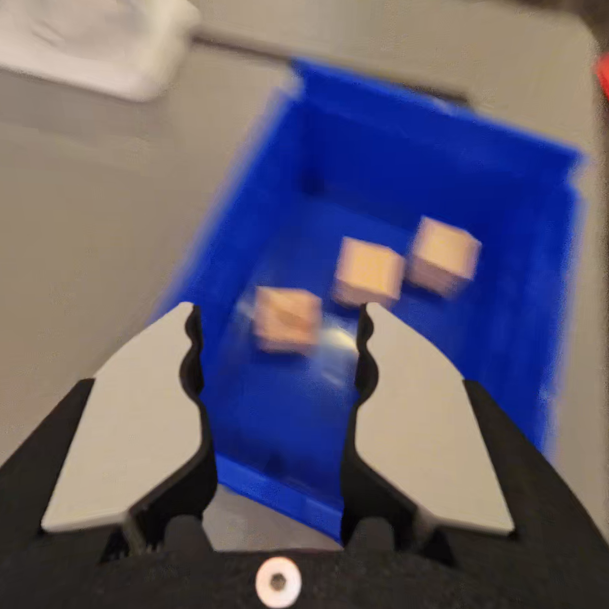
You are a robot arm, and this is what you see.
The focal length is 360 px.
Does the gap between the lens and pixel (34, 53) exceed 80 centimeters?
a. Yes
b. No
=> b
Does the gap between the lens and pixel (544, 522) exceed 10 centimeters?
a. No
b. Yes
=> a
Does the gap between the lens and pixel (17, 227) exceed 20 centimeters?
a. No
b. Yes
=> b
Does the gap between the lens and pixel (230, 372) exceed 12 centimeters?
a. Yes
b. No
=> a
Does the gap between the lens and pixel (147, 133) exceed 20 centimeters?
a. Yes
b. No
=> a
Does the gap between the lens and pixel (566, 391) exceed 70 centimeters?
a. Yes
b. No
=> b
